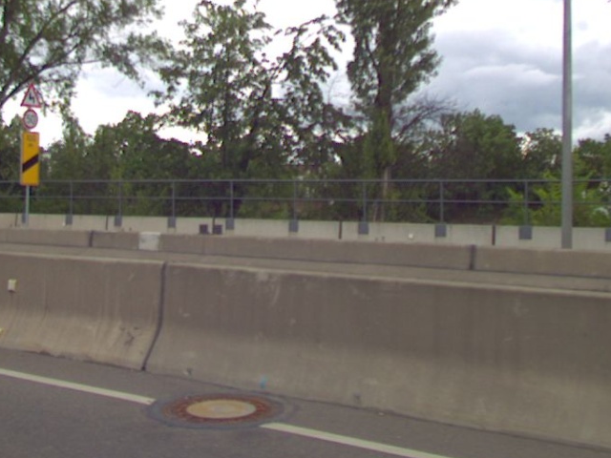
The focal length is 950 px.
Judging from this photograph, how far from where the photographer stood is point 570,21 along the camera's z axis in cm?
1925

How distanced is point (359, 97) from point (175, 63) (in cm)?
832

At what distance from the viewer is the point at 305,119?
32.3 metres

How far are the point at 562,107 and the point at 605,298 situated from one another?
14.3 m

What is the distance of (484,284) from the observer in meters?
5.84

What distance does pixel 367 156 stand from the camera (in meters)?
30.3

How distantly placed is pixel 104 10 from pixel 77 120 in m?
5.08

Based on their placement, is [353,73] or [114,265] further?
[353,73]

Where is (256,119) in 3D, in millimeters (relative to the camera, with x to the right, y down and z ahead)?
(-1603, -3432, 30639)

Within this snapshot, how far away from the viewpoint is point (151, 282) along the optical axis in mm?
7291

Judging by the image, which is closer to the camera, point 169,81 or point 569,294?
point 569,294

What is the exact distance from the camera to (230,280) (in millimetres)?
6875

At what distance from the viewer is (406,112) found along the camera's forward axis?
28.6 m

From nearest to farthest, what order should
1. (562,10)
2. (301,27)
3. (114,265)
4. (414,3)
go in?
(114,265), (562,10), (414,3), (301,27)

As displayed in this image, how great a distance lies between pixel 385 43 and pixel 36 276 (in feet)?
62.8

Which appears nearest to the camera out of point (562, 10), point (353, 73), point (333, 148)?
point (562, 10)

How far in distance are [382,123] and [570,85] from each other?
787 cm

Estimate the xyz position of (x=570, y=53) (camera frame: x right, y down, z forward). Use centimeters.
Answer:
(511, -335, 1912)

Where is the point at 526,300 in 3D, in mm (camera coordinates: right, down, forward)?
(1244, 385, 5703)

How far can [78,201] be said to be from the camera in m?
42.2

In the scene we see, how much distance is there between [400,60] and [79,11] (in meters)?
12.2

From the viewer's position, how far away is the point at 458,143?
2758 centimetres

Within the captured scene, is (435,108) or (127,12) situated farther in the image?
(127,12)
